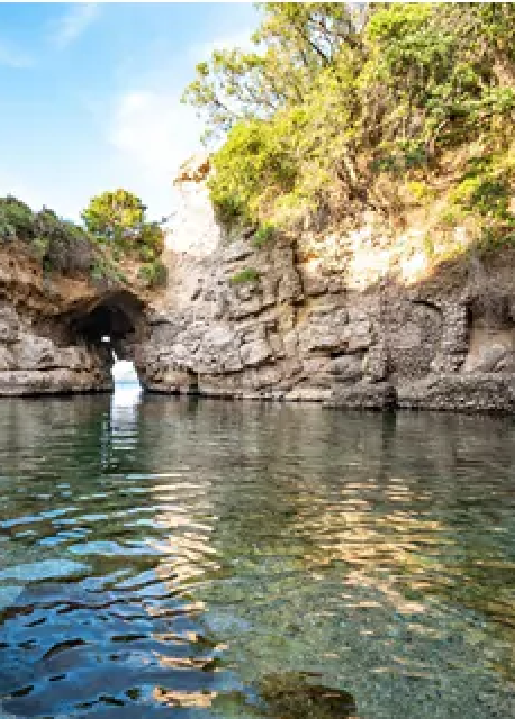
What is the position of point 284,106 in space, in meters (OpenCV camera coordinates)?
(0.80, -9.50, 24.20)

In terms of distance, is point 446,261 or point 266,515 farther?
point 446,261

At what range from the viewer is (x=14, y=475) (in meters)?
6.08

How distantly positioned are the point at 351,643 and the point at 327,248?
19.9 metres

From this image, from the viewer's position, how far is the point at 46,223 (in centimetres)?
2332

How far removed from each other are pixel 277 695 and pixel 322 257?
2041 cm

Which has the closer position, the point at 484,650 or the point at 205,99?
the point at 484,650

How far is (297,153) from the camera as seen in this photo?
2212 cm

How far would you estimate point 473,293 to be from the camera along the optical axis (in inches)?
708

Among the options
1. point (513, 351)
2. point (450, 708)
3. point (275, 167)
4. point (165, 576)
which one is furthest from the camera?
point (275, 167)

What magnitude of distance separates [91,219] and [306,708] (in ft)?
89.5

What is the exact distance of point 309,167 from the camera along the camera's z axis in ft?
71.9

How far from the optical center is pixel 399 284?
20.0 metres

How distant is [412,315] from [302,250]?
16.9 feet

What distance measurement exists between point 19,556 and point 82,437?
20.1 ft

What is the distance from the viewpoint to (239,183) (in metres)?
24.1

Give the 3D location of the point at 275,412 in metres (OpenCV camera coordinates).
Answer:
(0.44, 1.54, 17.17)

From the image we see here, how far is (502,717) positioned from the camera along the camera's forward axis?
2279 millimetres

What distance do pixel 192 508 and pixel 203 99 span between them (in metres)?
22.9

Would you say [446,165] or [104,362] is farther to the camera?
[104,362]

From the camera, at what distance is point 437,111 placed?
755 inches

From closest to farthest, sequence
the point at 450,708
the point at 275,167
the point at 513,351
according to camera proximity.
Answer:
the point at 450,708, the point at 513,351, the point at 275,167

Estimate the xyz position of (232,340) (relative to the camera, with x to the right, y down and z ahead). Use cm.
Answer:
(-110, -73, 2427)
